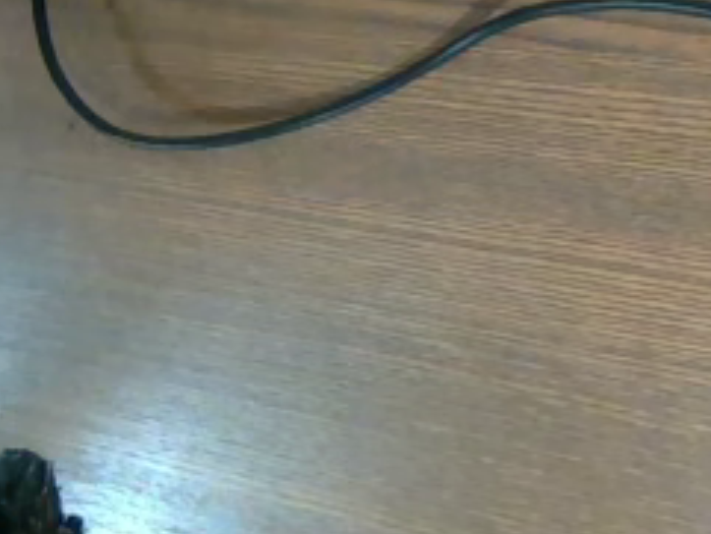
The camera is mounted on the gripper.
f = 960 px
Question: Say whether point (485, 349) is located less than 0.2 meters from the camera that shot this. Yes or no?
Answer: no

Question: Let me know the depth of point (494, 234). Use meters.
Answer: approximately 0.310 meters

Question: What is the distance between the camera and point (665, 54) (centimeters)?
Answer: approximately 27.6 centimeters

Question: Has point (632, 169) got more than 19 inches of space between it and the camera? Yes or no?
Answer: no

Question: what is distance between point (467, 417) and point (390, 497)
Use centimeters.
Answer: approximately 4.2 centimeters

